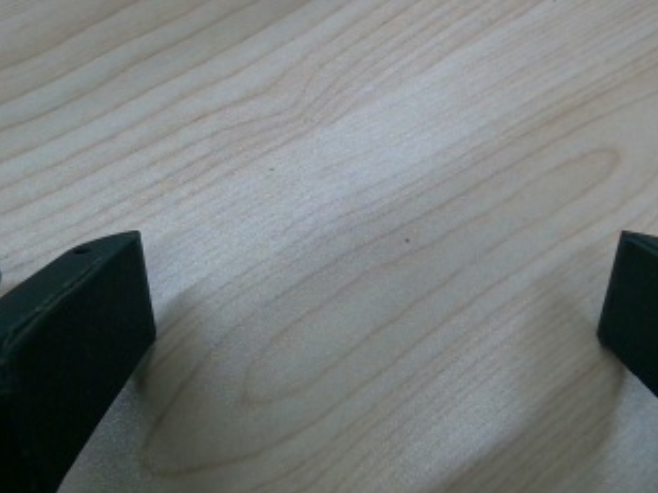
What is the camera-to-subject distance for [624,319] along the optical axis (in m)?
0.10

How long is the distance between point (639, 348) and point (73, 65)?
0.611 ft

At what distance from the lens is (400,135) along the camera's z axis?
0.499 ft

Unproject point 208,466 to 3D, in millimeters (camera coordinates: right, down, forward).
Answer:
(-31, 56, 118)

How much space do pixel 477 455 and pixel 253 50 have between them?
5.78 inches

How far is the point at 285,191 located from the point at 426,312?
5.6 cm

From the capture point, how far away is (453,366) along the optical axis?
5.01 inches

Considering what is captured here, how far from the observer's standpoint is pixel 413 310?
13.2 centimetres

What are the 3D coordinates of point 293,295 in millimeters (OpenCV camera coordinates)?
(-10, 14, 134)

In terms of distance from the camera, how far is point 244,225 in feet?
0.46

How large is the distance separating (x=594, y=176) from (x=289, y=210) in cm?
10.0

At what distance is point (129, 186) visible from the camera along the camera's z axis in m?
0.14

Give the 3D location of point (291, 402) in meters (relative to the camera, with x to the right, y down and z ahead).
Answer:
(-0.010, 0.042, 0.124)

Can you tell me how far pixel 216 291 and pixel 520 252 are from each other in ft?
0.30

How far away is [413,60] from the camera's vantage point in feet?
0.54

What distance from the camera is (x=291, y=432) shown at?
0.12 meters

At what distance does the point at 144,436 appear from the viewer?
121 mm
